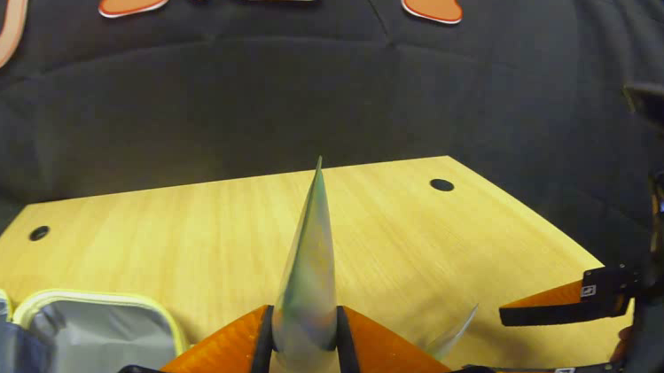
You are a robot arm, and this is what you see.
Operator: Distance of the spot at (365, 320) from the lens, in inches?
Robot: 5 in
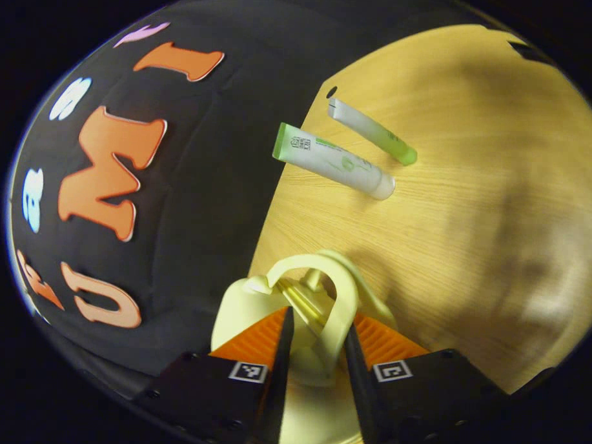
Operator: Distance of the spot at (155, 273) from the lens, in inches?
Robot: 19 in
